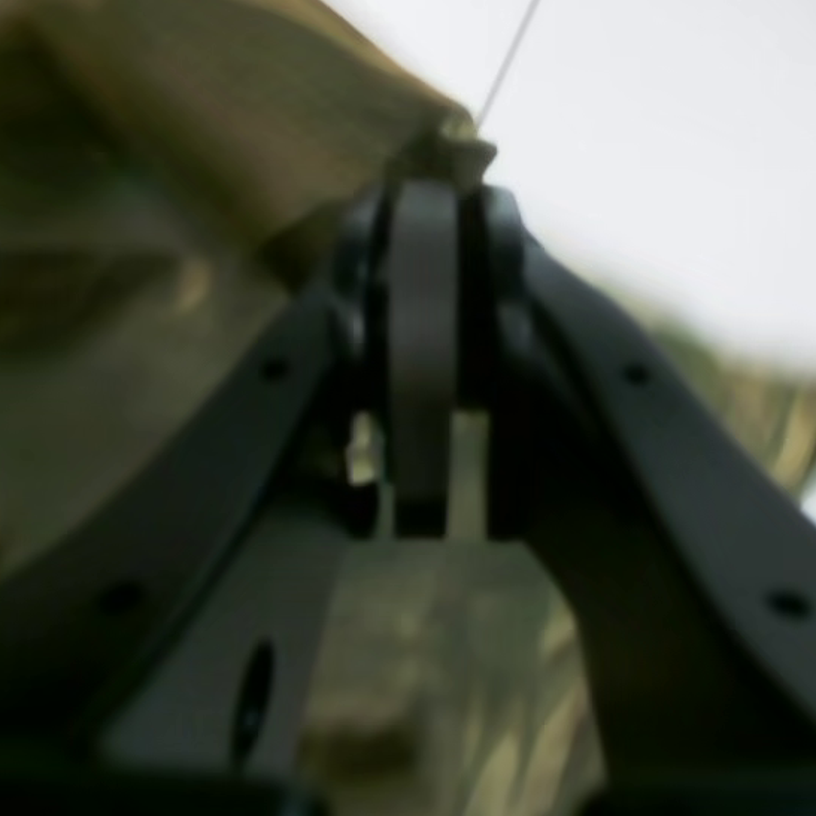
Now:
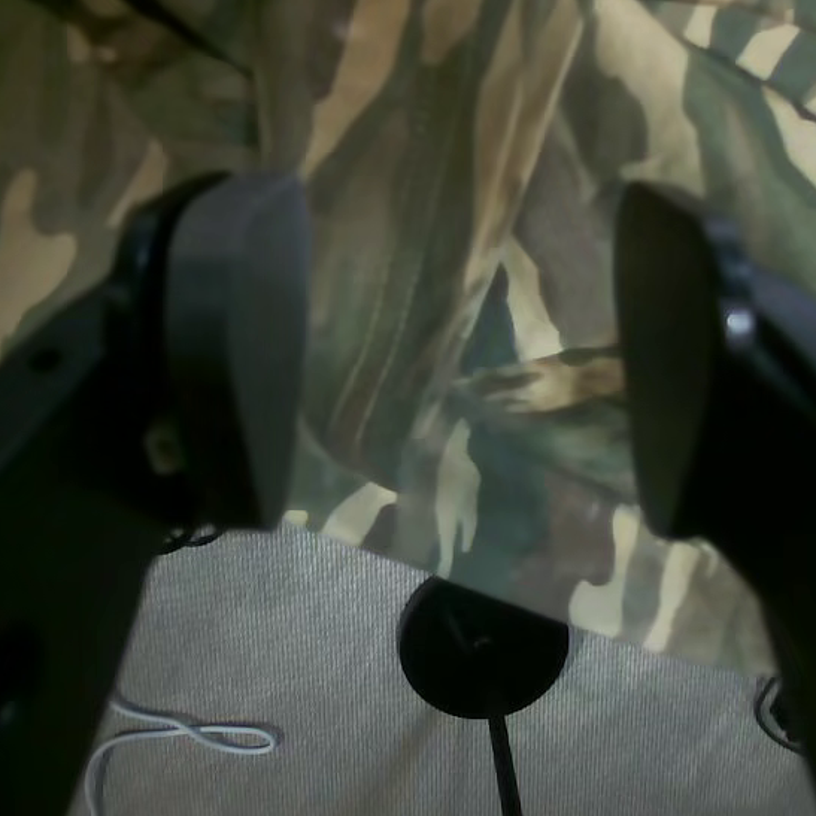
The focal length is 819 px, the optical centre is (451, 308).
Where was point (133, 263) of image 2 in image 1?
on the gripper
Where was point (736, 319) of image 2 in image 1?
on the gripper
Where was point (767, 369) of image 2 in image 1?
on the gripper
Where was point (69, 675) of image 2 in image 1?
on the gripper
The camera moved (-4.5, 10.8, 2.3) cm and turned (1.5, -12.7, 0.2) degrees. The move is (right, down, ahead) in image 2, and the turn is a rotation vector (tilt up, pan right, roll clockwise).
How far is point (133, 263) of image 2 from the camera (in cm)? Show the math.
In image 1: it moves with the camera, so can't triangulate
Depth ≈ 8.4 cm
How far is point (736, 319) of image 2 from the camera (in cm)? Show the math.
In image 1: it moves with the camera, so can't triangulate
Depth ≈ 8.3 cm
